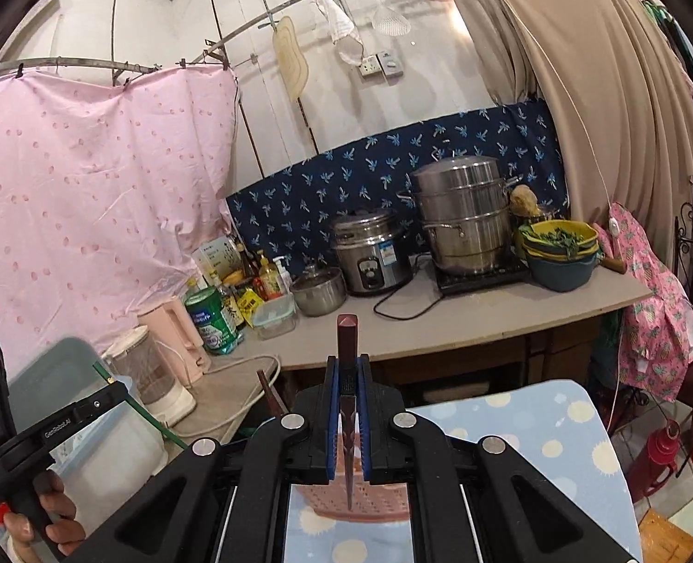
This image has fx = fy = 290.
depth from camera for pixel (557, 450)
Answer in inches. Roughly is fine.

11

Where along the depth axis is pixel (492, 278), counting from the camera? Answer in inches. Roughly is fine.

29

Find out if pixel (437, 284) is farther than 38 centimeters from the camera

Yep

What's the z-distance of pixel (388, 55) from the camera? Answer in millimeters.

916

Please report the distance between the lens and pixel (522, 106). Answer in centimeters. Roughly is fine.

80

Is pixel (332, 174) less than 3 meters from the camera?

Yep

